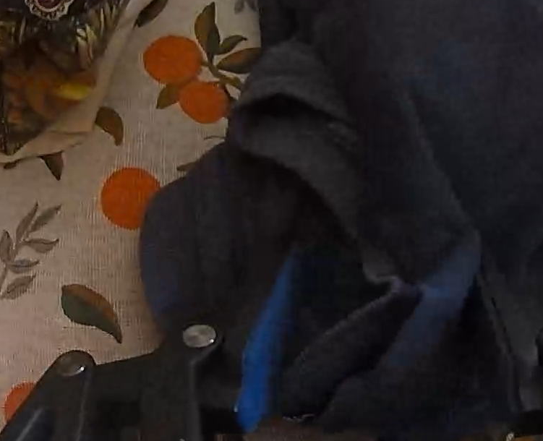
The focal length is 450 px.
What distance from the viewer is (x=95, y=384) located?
8.1 cm

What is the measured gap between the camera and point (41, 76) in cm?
11.2

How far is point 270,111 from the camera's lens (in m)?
0.13

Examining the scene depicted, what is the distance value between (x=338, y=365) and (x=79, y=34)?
102mm

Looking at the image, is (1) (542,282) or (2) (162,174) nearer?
(1) (542,282)

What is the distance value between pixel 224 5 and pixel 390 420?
177 millimetres

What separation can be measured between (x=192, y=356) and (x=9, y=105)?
0.10 meters

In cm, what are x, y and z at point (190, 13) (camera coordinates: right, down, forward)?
(-4.0, -8.9, 18.2)

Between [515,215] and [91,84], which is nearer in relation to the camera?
[515,215]

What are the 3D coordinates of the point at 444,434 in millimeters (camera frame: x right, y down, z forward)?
(40, 56, 98)

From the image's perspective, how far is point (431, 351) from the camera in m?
0.09

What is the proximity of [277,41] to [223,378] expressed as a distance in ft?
0.44

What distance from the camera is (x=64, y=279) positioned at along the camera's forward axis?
121 mm

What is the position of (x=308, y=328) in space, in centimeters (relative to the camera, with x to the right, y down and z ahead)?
(0.8, 2.6, 10.6)

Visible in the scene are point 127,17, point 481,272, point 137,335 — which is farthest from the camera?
point 127,17

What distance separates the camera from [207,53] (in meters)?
0.17

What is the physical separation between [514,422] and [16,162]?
15.8cm

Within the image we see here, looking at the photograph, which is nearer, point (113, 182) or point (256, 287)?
point (256, 287)

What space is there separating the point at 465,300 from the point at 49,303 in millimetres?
111

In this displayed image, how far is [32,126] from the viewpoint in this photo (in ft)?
0.42

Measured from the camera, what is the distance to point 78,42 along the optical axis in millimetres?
103

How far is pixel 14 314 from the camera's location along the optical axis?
0.11 meters

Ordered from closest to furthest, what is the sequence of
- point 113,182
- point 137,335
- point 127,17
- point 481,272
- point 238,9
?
point 481,272, point 137,335, point 113,182, point 127,17, point 238,9
